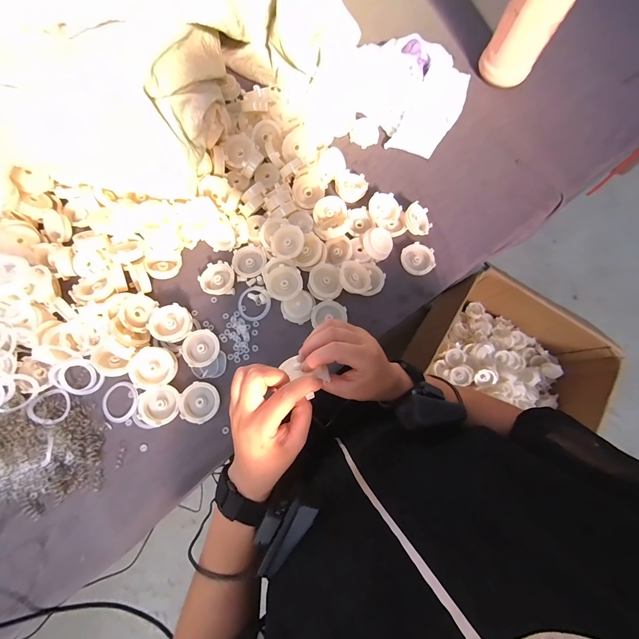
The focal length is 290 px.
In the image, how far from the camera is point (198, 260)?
1.575ft

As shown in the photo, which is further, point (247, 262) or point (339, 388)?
point (247, 262)

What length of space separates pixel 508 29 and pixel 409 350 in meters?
0.873

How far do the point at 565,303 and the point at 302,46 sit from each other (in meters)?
1.435

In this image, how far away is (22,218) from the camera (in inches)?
17.84

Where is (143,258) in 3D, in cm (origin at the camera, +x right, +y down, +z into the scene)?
(-27.5, -9.5, 45.4)

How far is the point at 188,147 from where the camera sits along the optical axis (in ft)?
1.233

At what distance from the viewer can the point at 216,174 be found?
48.3cm

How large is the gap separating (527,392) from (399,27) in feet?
3.235

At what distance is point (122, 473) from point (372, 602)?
0.348 m

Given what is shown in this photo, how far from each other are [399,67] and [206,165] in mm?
416

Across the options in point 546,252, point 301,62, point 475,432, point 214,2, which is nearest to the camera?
point 475,432

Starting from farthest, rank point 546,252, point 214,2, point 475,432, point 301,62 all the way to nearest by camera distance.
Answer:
point 546,252 > point 301,62 > point 214,2 > point 475,432

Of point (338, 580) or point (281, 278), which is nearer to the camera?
point (338, 580)

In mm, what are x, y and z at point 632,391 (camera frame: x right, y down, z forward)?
(1352, 312, 1255)

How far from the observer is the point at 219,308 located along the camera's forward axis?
0.463m

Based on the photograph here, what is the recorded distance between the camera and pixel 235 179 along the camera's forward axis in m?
0.503

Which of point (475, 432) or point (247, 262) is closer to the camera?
point (475, 432)

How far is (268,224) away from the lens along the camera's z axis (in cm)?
46.3

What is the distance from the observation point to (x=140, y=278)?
0.430m

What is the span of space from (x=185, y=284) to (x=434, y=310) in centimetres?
85.6

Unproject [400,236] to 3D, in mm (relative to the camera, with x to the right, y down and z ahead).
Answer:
(141, -145, 505)

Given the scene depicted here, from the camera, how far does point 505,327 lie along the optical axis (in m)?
0.936
